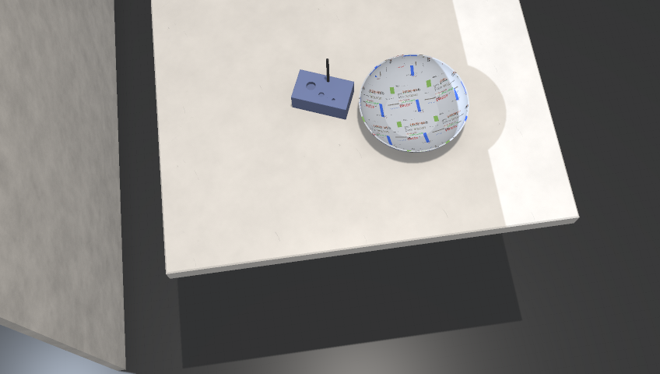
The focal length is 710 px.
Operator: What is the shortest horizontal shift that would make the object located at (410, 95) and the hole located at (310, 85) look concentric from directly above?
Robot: 6.0 inches
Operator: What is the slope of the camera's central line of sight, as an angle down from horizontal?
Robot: 69°
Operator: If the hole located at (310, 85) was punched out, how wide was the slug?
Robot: 0.6 inches
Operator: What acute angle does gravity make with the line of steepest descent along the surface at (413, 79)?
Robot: 56°
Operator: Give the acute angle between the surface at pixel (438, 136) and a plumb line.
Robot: 53°
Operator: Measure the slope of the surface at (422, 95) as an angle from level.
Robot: 2°
